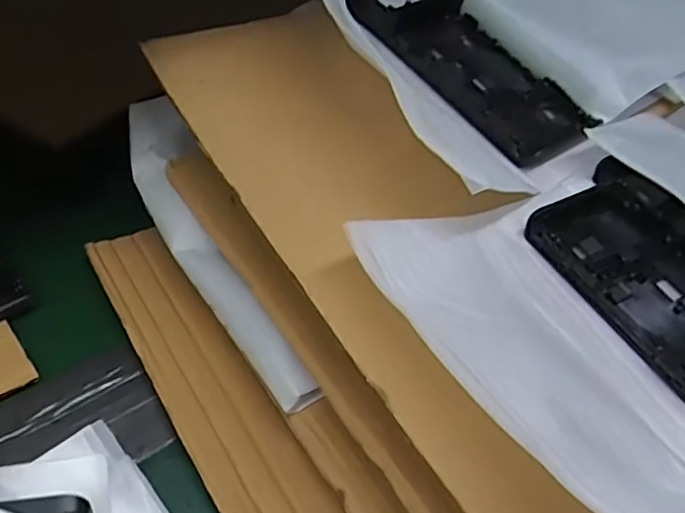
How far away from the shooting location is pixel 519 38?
48.0cm

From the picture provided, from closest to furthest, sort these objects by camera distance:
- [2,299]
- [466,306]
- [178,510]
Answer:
[466,306] → [178,510] → [2,299]

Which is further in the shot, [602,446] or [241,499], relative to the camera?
[241,499]

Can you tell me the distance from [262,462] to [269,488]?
1.7 cm

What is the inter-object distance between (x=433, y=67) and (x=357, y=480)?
0.280 metres

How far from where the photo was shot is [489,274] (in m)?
0.345

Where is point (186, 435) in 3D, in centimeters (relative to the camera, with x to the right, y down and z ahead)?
(-9.6, 11.0, 36.0)

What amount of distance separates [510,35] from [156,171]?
0.277 meters

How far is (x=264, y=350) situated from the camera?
364 millimetres

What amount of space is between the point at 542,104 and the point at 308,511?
0.317 meters

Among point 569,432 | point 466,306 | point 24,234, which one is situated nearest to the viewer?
point 569,432

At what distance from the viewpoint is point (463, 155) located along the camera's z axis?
412mm

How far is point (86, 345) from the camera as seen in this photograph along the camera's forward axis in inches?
15.64

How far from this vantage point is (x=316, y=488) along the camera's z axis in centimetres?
35.8

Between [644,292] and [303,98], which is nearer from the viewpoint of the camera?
[644,292]

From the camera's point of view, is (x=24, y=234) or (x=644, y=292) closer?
(x=644, y=292)

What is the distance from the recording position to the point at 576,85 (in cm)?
45.8

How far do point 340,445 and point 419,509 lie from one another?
0.218 feet

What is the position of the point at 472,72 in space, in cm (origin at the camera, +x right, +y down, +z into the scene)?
(8.9, -12.8, 45.6)

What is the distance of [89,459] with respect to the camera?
31.1 centimetres

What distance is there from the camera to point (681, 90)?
0.441m

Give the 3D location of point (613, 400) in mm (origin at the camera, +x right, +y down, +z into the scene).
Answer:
(125, 68, 300)

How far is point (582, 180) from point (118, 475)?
335 mm
